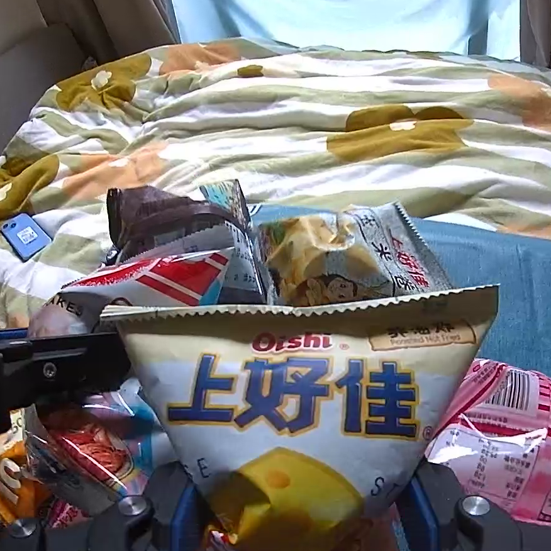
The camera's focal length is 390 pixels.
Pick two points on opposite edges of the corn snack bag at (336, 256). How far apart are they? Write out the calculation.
True size ≈ 8.5 cm
Edges: (267, 264), (427, 247)
Size in pixels = √((427 - 267)² + (264 - 247)²) = 161 px
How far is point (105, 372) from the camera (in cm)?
11.2
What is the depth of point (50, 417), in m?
0.10
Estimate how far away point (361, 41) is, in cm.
99.0
